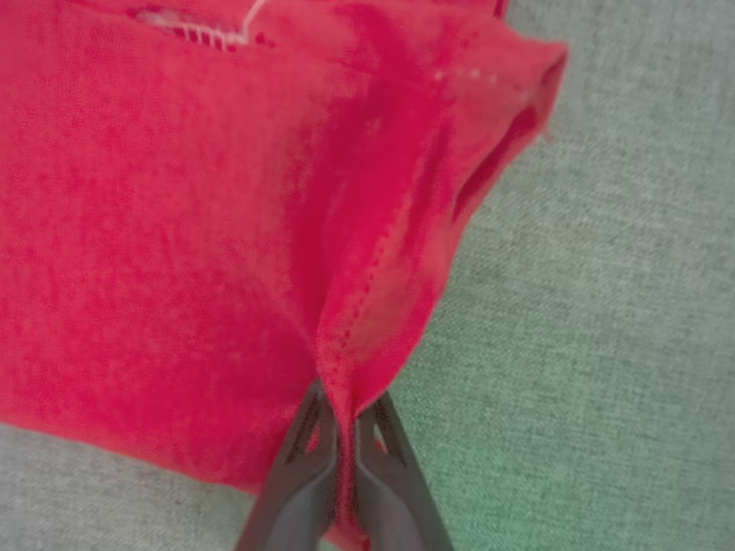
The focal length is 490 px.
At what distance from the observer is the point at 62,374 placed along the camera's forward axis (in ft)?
0.326

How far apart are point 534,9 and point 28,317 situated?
0.416 ft

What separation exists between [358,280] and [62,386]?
7.0 cm

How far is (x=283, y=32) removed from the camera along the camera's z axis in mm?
99

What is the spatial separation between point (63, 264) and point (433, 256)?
3.04 inches

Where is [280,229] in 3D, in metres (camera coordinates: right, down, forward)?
(-0.018, -0.009, 0.099)

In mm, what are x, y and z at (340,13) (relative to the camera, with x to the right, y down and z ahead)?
(-5, -48, 96)

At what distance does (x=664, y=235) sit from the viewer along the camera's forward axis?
110 mm

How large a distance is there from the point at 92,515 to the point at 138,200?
0.072 metres

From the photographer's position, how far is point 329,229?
97 millimetres

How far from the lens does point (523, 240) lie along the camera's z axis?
10.8cm

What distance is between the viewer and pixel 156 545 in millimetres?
102

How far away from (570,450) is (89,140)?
12.3 centimetres

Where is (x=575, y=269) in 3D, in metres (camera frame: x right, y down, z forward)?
(0.045, -0.001, 0.108)

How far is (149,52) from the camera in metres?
0.102

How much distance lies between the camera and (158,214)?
10.1cm

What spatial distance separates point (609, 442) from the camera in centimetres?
10.6

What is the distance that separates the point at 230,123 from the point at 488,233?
0.190ft
